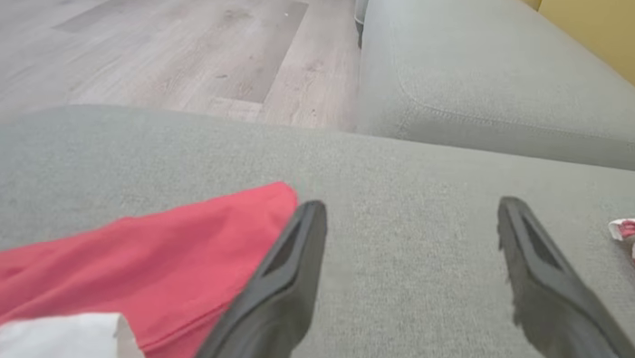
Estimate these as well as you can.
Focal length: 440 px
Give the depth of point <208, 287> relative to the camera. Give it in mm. about 239 mm
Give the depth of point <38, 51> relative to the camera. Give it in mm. about 1424 mm
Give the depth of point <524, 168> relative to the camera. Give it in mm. about 425 mm
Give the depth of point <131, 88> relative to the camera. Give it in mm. about 1295 mm
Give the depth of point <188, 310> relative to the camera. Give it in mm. about 209 mm
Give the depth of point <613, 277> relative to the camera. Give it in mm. about 283 mm
